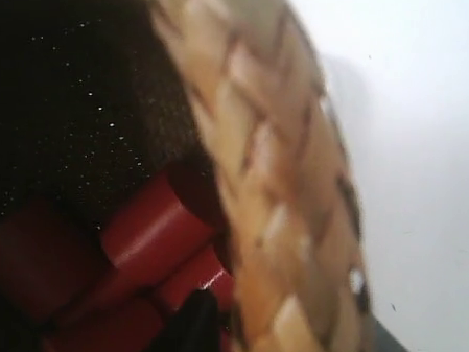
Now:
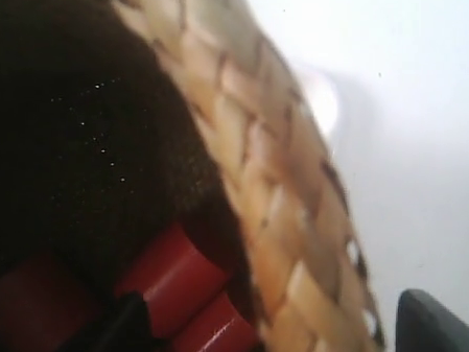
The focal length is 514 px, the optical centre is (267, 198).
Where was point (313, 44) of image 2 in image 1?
[311, 26]
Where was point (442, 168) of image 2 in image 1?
[429, 139]
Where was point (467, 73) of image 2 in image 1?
[452, 52]
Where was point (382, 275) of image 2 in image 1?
[375, 237]
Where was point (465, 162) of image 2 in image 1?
[450, 133]
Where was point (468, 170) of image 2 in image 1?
[453, 141]
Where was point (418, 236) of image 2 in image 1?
[407, 201]
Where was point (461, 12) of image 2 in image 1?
out of view
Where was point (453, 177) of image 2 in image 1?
[440, 147]
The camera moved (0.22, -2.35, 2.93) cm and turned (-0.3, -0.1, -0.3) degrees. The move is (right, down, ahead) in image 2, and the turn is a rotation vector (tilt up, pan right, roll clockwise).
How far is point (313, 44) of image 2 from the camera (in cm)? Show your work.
Match in image 1: (311, 26)
Lens distortion: small
Corrected for the turn = (311, 26) rotated by (0.3, 0.1, 0.3) degrees = (313, 23)
Shift in y = 23 - 44 = -21 px
Pixels from centre = 23 - 198 = -175 px
Depth = (focal length × move down - pixels from centre × move ahead) / shift = (514 × (-2.35) - (-175) × 2.93) / (-21) = (-1207.9 - (-512.75)) / (-21) = -695.15 / (-21) = 33.1 cm
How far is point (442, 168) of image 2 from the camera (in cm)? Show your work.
Match in image 1: (429, 139)
Lens distortion: small
Corrected for the turn = (429, 139) rotated by (0.3, 0.1, 0.3) degrees = (430, 137)
Shift in y = 137 - 168 = -31 px
Pixels from centre = 137 - 198 = -61 px
Depth = (focal length × move down - pixels from centre × move ahead) / shift = (514 × (-2.35) - (-61) × 2.93) / (-31) = (-1207.9 - (-178.73)) / (-31) = -1029.17 / (-31) = 33.2 cm
